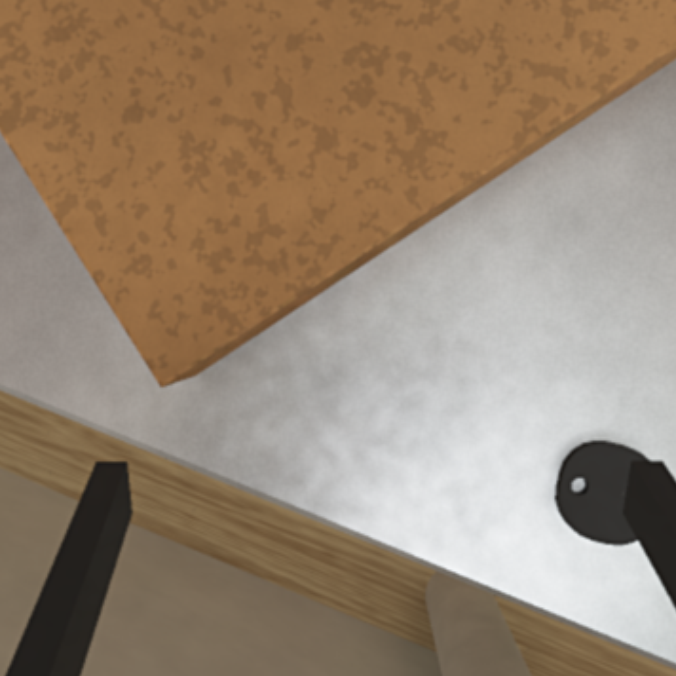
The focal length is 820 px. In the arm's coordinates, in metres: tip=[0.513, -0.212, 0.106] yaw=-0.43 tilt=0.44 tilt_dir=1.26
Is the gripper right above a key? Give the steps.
Key: pixel (606, 496)
Going straight down, the gripper lands at: (371, 420)
Offset right in the picture ≈ 0.058 m
Offset up in the picture ≈ -0.019 m
Picture right, in the arm's axes = (cos(yaw), sin(yaw)) = (cos(-0.43), sin(-0.43)) = (0.909, -0.417)
Picture up, in the arm's axes = (-sin(yaw), cos(yaw)) = (0.417, 0.909)
Move = offset right × picture right + offset up × picture up = 0.058 × (0.909, -0.417) + (-0.019) × (0.417, 0.909) = (0.045, -0.041) m
Goal = tip + move = (0.513, -0.212) + (0.045, -0.041) = (0.558, -0.253) m
Distance to move = √(0.045² + (-0.041)²) = 0.061 m
Lined up (within 0.02 m)? 0.061 ≥ 0.02, so no
